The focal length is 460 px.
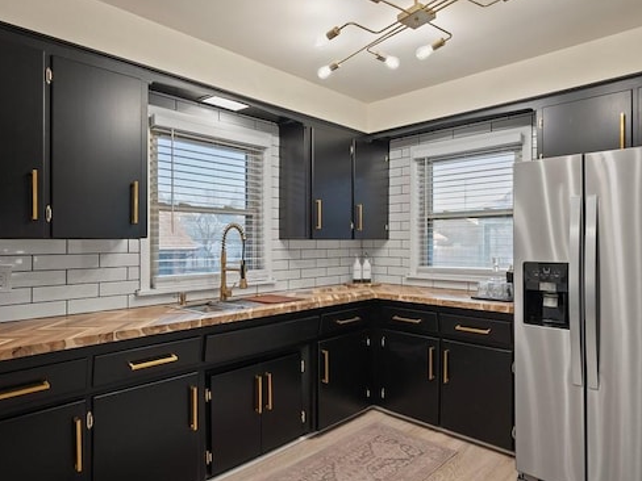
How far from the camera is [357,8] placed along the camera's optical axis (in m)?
2.48

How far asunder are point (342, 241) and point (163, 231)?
1742 mm

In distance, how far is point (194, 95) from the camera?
295cm

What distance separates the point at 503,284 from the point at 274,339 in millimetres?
1583

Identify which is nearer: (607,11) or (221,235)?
(607,11)

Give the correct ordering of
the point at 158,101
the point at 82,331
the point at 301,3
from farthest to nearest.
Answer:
1. the point at 158,101
2. the point at 301,3
3. the point at 82,331

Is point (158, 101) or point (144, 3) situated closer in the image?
point (144, 3)

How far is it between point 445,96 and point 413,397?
2311 mm

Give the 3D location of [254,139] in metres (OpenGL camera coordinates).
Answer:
(-0.50, 0.76, -3.49)

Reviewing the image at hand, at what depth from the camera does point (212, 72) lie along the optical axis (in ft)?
9.75

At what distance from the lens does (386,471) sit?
2.71 metres

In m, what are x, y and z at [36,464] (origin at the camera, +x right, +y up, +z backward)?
(-1.15, -0.90, -1.88)

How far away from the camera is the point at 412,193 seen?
13.5 ft

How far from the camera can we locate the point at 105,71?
239cm

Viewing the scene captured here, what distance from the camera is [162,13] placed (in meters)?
2.58

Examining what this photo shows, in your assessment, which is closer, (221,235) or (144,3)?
(144,3)

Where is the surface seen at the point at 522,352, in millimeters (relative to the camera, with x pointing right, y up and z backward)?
(1102, -613, -2507)

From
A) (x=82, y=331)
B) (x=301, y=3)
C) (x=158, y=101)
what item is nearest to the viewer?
(x=82, y=331)

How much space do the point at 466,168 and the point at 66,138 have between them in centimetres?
290

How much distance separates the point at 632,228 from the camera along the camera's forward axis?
2.15 meters

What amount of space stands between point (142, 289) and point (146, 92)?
115cm

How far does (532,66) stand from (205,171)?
7.72 ft

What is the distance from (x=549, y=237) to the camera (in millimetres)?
2413
